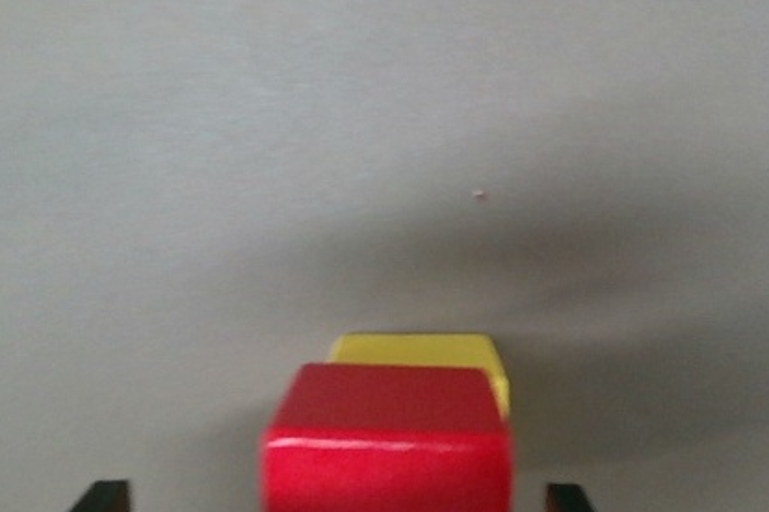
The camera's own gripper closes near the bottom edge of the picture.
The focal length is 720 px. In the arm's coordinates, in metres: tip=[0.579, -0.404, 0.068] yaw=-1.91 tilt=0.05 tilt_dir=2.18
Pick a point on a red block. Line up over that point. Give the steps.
Red block: pixel (385, 457)
Going straight down, the gripper lands at: (339, 500)
Gap right in the picture ~ 0.011 m
Gap up in the picture ~ 0.020 m
Picture right, in the arm's axes = (cos(yaw), sin(yaw)) = (cos(-1.91), sin(-1.91)) = (-0.333, -0.943)
Picture up, in the arm's axes = (-sin(yaw), cos(yaw)) = (0.943, -0.333)
Move = gap right * picture right + gap up * picture up = 0.011 * (-0.333, -0.943) + 0.020 * (0.943, -0.333) = (0.015, -0.017) m
New position = tip + move = (0.579, -0.404) + (0.015, -0.017) = (0.594, -0.421) m
Distance to move = sqrt(0.015**2 + (-0.017)**2) = 0.023 m
Lined up to begin with (within 0.02 m)? 0.023 >= 0.02, so no
